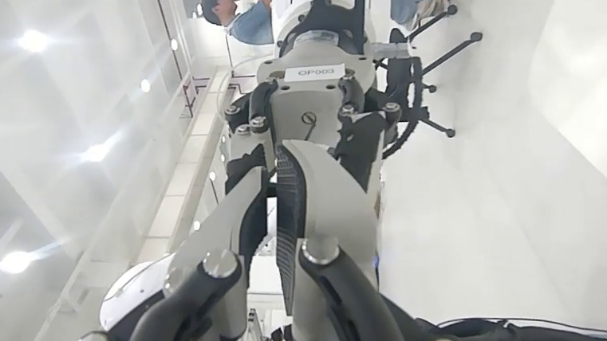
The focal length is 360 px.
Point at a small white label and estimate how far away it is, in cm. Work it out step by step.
Pixel: (297, 73)
Endpoints: (284, 75), (345, 71)
Span in the image = √((345 - 284)² + (75 - 71)²) = 61 px
Physical span ≈ 3.6 cm
Depth = focal length × physical span / span in the image = 360 × 3.6 / 61 = 21.2 cm
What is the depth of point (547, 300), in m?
1.464
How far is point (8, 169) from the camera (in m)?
3.801
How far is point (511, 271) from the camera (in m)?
1.711
